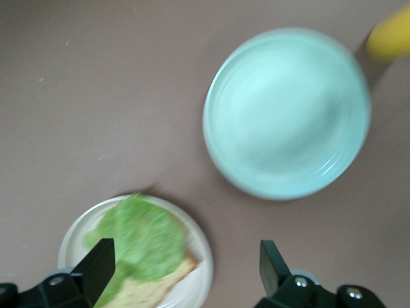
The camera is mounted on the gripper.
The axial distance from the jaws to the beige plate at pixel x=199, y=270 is 16 centimetres.
